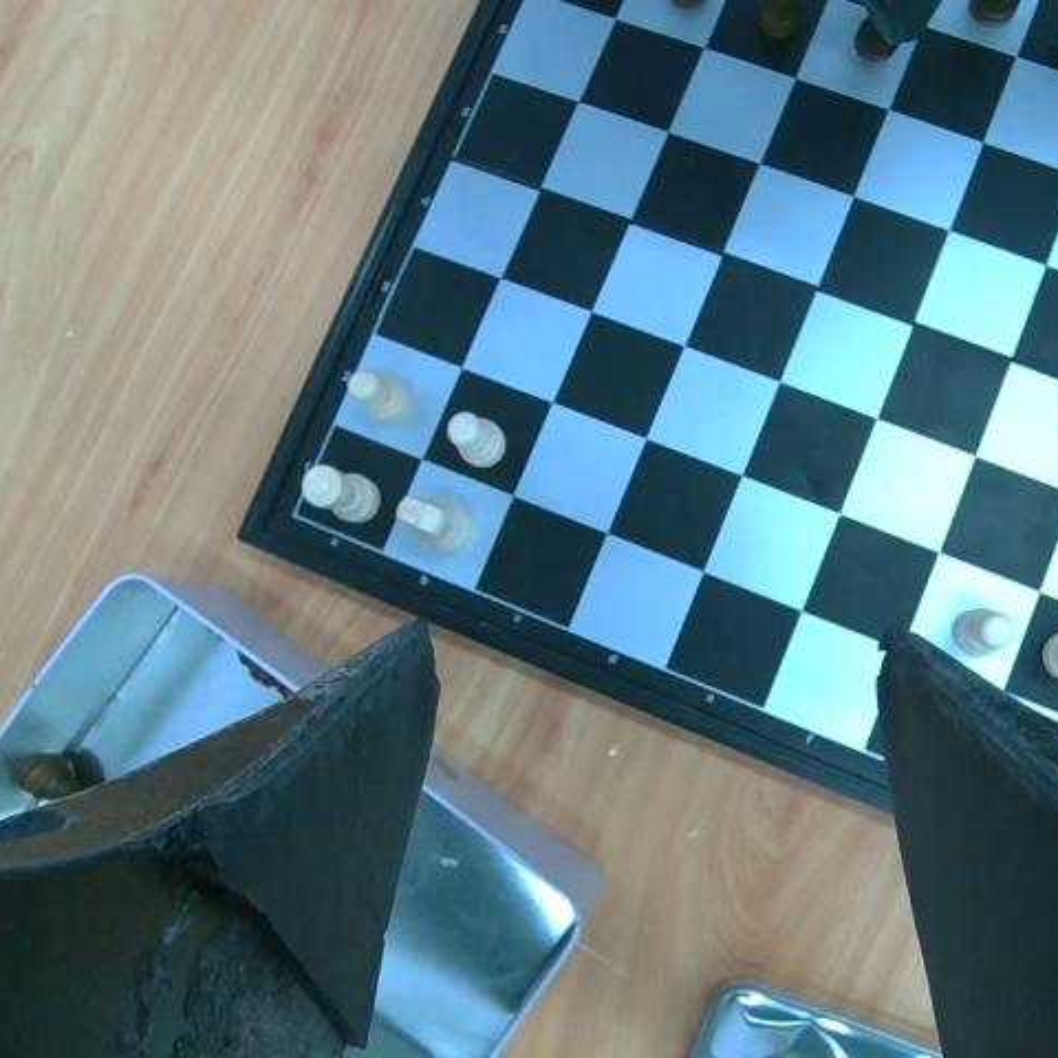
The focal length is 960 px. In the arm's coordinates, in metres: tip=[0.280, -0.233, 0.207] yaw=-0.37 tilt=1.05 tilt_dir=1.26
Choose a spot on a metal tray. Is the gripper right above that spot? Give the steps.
Metal tray: at (133, 684)
Going straight down, the gripper lands at: (710, 671)
Offset right in the image ≈ -0.215 m
Offset up in the image ≈ -0.007 m
Image right, in the arm's axes = (cos(yaw), sin(yaw)) = (cos(-0.37), sin(-0.37)) = (0.932, -0.362)
Image up, in the arm's axes = (-sin(yaw), cos(yaw)) = (0.362, 0.932)
Move = offset right · image right + offset up · image up = -0.215 · (0.932, -0.362) + (-0.007) · (0.362, 0.932) = (-0.203, 0.071) m
Goal = tip + move = (0.280, -0.233) + (-0.203, 0.071) = (0.077, -0.162) m
Length of the move = √((-0.203)² + 0.071²) = 0.215 m
Lined up (within 0.02 m)? 0.215 ≥ 0.02, so no
